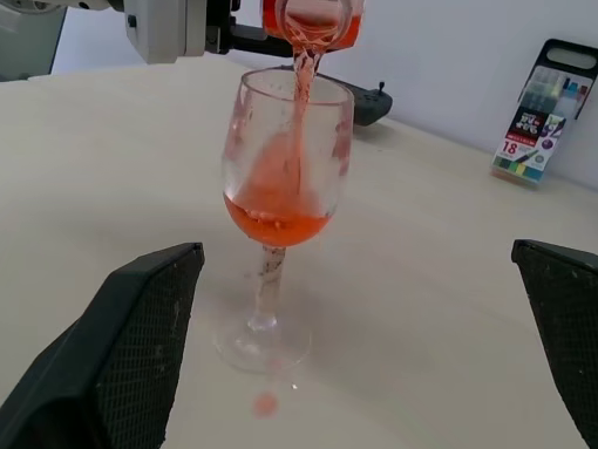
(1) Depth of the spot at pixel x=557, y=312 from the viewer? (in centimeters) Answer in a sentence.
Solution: It's about 8.6 centimetres away.
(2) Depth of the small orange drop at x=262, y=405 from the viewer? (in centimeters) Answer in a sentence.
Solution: It's about 27.0 centimetres away.
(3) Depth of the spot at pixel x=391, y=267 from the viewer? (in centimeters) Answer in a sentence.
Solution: It's about 40.8 centimetres away.
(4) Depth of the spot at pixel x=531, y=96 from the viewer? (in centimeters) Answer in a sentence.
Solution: It's about 61.2 centimetres away.
